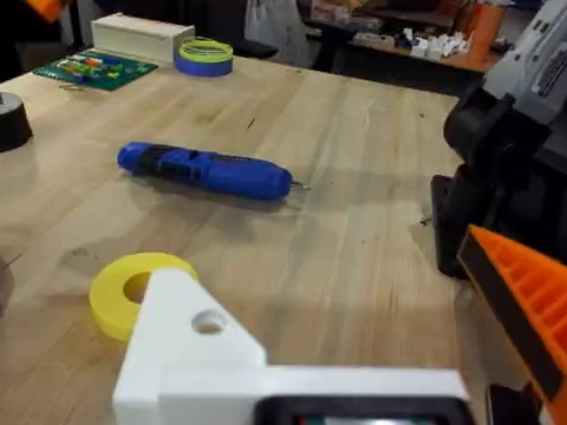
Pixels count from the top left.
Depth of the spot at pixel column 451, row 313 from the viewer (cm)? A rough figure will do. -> Approx. 39 centimeters.
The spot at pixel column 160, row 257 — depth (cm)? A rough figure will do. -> Approx. 38 centimeters.
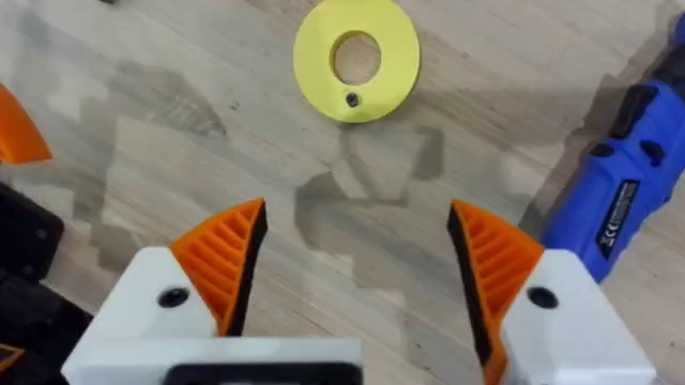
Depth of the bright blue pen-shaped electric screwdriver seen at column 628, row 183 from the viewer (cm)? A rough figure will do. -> Approx. 24 centimeters.
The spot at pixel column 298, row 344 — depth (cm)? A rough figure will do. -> Approx. 11 centimeters.
